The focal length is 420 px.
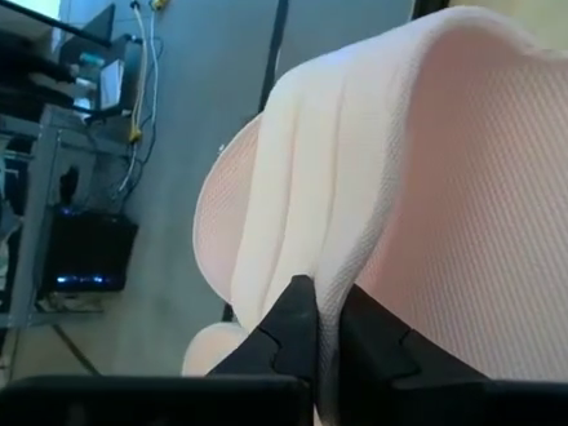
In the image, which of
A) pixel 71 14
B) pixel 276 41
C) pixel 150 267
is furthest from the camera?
pixel 71 14

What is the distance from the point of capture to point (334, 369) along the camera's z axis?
87 mm

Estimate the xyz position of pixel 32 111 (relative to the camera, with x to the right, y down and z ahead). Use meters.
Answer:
(-1.670, -0.673, 2.766)

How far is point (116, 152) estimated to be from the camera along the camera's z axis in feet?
9.291

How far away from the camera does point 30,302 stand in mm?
2451

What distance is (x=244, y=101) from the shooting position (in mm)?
2015

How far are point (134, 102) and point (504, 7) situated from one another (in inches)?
112.57

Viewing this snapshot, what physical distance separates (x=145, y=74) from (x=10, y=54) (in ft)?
3.044

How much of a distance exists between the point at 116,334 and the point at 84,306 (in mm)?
353

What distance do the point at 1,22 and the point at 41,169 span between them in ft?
3.579

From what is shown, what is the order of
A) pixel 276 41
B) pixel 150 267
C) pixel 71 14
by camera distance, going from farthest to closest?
pixel 71 14, pixel 150 267, pixel 276 41

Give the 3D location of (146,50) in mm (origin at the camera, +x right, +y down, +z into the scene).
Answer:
(-939, -1104, 2861)

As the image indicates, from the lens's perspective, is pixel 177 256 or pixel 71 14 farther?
pixel 71 14

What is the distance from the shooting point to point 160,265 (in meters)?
2.368

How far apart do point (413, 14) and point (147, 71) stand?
279.1 cm

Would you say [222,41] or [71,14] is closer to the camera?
[222,41]

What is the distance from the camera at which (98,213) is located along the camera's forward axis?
254.3 cm

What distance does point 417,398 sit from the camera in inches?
1.94

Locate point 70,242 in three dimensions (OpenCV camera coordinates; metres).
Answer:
(-1.244, 0.169, 2.413)

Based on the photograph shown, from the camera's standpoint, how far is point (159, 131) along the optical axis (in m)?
2.610

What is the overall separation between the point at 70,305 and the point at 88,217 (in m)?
0.743

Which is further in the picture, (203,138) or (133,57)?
(133,57)

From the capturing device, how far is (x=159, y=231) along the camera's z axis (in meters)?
2.434
